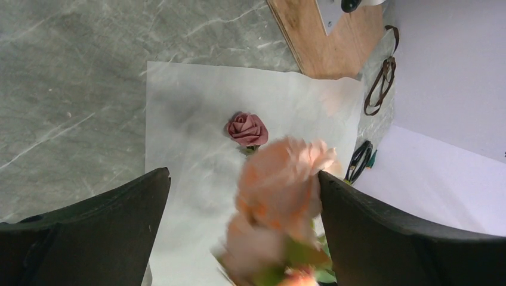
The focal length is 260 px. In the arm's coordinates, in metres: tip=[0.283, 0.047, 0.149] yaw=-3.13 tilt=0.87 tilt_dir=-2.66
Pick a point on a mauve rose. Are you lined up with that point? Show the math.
Mauve rose: pixel (246, 129)
Where the gripper would land if lowered vertically: (241, 174)
Error right in the picture: about 0.117 m
Error up in the picture: about -0.055 m, ignoring height (the point only appears above the landing spot because of the viewpoint)
Picture right, in the arm's axes = (cos(yaw), sin(yaw)) = (cos(-3.13), sin(-3.13)) = (-1.000, -0.012)
Picture up, in the arm's axes = (-sin(yaw), cos(yaw)) = (0.012, -1.000)
Move = error right * picture right + error up * picture up = 0.117 * (-1.000, -0.012) + (-0.055) * (0.012, -1.000) = (-0.118, 0.054) m
New position = tip + move = (0.283, 0.047) + (-0.118, 0.054) = (0.165, 0.101) m
Length of the move = sqrt((-0.118)^2 + 0.054^2) = 0.130 m
Lined up (within 0.02 m)? 0.130 >= 0.02, so no
